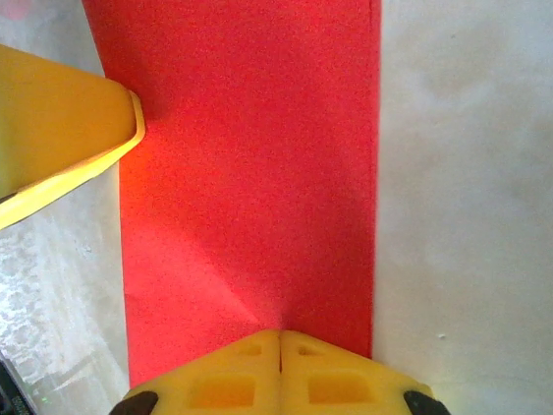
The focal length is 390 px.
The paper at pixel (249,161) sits 4 inches from the camera.
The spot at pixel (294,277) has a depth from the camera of 3 inches.
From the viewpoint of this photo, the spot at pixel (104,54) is 5 inches away.
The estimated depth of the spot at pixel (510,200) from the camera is 2 inches.
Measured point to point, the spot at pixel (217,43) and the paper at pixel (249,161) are 1 inch apart.
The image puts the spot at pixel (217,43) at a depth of 4 inches.
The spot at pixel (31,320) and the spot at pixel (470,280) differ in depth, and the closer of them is the spot at pixel (470,280).
